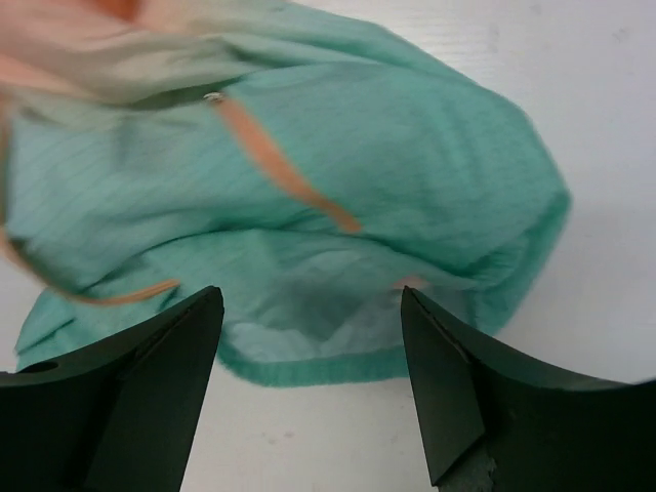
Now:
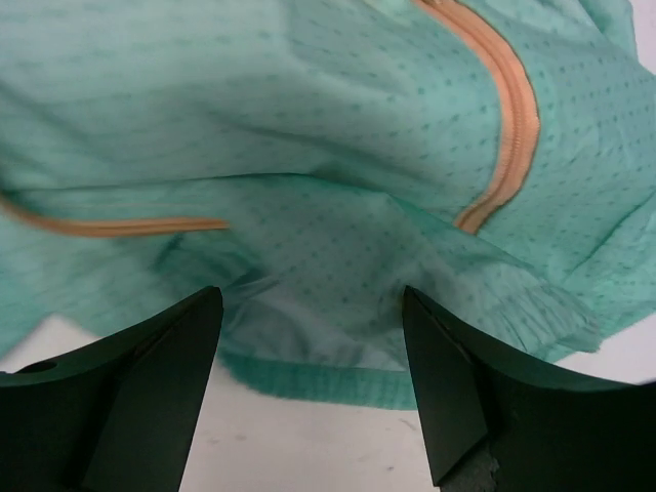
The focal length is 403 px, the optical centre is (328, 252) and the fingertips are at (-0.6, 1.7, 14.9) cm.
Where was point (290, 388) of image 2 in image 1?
[291, 380]
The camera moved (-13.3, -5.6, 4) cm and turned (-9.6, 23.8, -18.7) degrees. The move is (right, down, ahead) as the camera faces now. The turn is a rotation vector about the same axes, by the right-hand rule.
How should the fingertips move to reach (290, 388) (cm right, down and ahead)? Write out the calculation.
In image 1: (291, 380)
Lens distortion: small
Without the rotation = (291, 380) rotated by (9.6, -23.8, 18.7) degrees = (77, 273)
Shift in x = 77 - 290 = -213 px
Pixels from centre = 77 - 328 = -251 px
Depth = (focal length · move right - pixels from centre · move ahead) / shift = (403 · (-13.3) - (-251) · 4) / (-213) = (-5359.9 - (-1004)) / (-213) = -4355.9 / (-213) = 20.5 cm
Right of the camera = (x - centre x) · depth / focal length = (290 - 328) · 20.5 / 403 = -1.9 cm
Down from the camera = (y - centre y) · depth / focal length = (388 - 252) · 20.5 / 403 = 6.9 cm
From the fingertips = (right, down, depth) - fingertips = (-1.9, 6.9, 20.5) - (-0.6, 1.7, 14.9) = (-1.3, 5.2, 5.6) cm
Between the fingers? no
